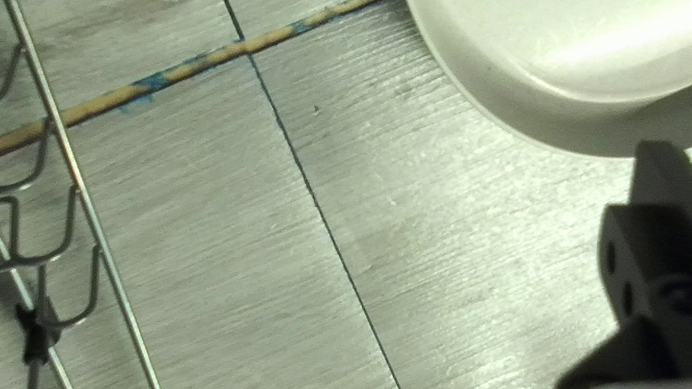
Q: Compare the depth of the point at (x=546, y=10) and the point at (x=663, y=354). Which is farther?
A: point at (x=546, y=10)
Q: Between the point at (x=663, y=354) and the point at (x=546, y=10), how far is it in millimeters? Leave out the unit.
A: 242
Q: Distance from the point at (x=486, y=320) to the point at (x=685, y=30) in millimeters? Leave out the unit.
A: 169
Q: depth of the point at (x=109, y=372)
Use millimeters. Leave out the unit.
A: 358
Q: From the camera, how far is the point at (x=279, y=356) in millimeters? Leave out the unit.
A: 381
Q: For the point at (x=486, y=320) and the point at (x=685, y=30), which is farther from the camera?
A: point at (x=486, y=320)
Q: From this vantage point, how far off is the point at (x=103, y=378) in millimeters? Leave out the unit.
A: 358
